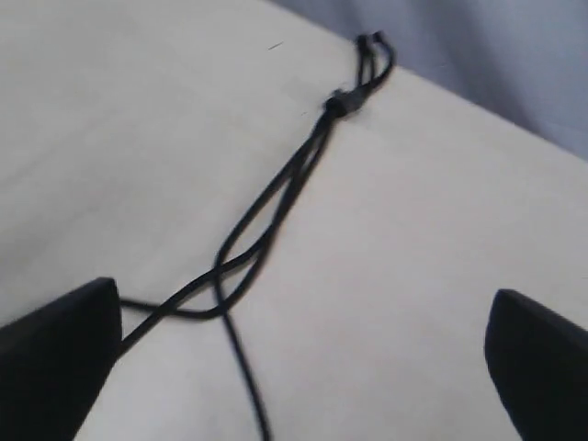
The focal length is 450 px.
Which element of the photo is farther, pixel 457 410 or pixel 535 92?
pixel 535 92

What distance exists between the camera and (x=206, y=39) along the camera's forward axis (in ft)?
1.757

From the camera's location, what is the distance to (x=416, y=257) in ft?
1.291

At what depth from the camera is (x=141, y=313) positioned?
0.329 m

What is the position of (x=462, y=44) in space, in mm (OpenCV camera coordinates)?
(291, -273, 787)

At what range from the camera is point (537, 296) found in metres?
0.389

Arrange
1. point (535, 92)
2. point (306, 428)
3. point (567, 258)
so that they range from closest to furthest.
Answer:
point (306, 428), point (567, 258), point (535, 92)

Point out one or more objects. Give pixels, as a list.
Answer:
- crossing strands (220,276)

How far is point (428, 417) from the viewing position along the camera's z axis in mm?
318

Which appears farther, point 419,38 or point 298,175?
point 419,38

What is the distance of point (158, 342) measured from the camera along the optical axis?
32.0cm

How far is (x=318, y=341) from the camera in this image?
0.337 metres

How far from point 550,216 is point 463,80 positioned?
0.454 meters

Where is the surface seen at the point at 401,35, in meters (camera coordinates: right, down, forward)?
(0.200, -0.313, 0.849)

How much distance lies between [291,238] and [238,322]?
0.086 m

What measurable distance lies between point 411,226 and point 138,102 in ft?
0.966

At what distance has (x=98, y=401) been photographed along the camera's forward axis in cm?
29.3

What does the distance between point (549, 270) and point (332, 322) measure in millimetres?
209
